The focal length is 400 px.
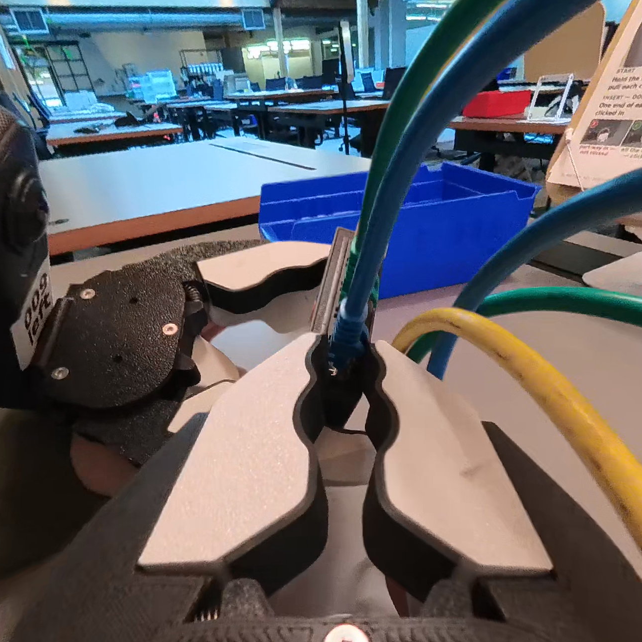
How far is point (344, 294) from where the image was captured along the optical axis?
144mm

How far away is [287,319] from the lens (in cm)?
22.8

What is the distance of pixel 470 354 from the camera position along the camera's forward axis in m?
0.357

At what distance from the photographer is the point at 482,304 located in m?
0.103

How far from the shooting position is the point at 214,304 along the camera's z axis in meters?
0.203

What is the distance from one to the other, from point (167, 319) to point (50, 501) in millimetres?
129

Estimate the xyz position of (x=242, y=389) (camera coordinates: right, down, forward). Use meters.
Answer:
(-0.020, 0.018, 0.104)

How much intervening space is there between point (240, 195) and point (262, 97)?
168.72 inches

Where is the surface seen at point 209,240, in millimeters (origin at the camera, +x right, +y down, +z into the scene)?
(-188, -133, 733)

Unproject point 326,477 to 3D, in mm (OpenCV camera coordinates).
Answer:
(3, 58, 142)

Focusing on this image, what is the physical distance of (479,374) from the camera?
329 mm

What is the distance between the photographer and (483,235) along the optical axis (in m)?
0.456

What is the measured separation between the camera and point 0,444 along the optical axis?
8.09 inches

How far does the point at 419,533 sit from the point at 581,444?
2.9 centimetres

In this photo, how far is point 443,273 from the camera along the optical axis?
472mm

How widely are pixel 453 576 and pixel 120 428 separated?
0.130 m
